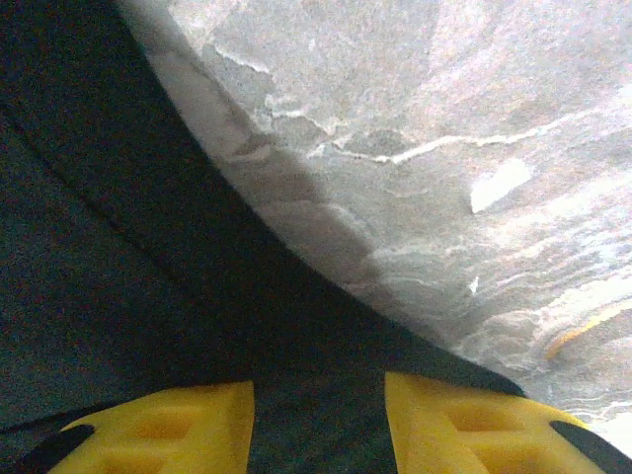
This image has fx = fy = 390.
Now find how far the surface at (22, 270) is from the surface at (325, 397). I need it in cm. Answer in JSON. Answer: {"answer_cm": 7.3}
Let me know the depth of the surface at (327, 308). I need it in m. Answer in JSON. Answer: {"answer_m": 0.084}
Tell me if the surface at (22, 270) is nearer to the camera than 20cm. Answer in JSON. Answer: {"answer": true}
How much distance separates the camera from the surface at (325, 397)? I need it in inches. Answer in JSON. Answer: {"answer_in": 3.8}
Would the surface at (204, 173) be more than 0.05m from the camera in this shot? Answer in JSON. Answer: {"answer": true}
